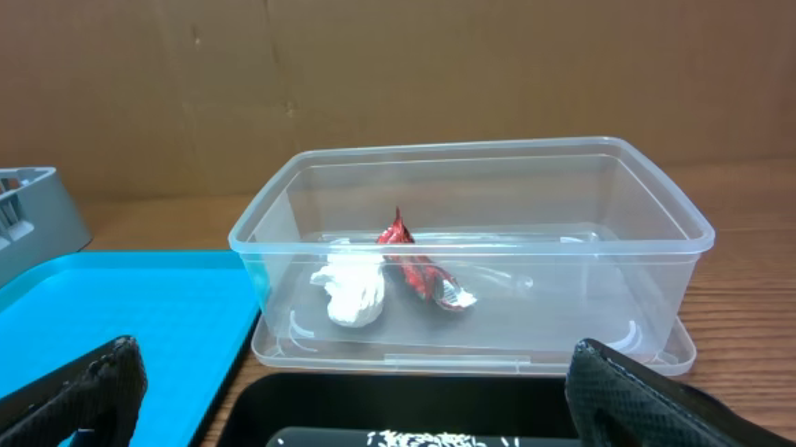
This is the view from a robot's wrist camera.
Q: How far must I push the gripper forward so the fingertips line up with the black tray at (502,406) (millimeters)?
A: Estimated 117 millimeters.
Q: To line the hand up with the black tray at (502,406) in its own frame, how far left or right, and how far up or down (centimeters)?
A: The gripper should go 8.8 centimeters to the right and 15.1 centimeters down.
